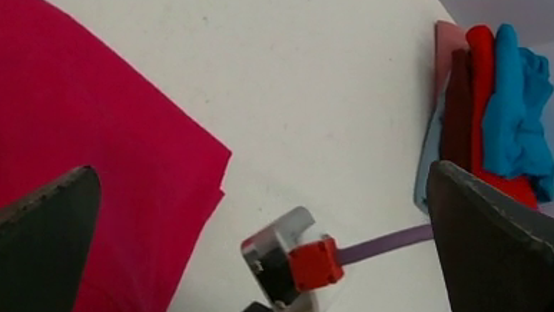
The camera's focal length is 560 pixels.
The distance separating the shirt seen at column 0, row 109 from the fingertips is 23.8 cm.
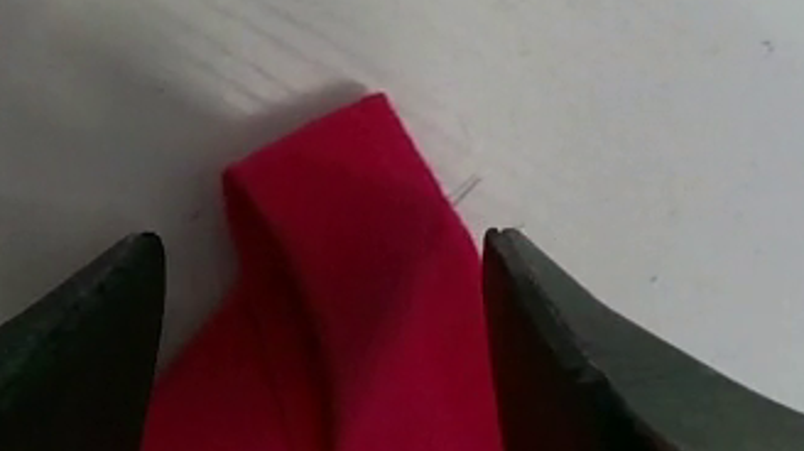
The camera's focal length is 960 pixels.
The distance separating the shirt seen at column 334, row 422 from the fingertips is 3.5 cm.
